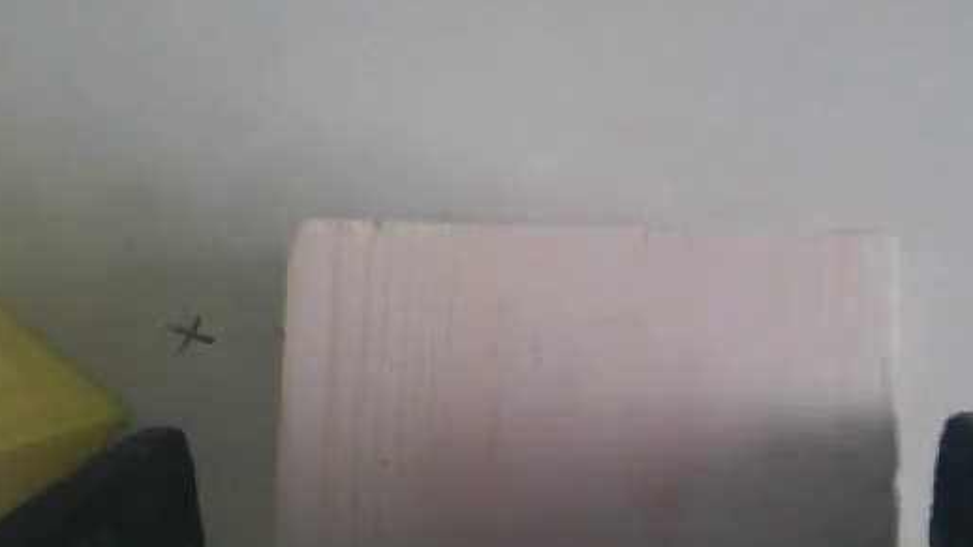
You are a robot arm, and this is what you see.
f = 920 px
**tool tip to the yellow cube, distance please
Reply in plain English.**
My estimate: 11.2cm.

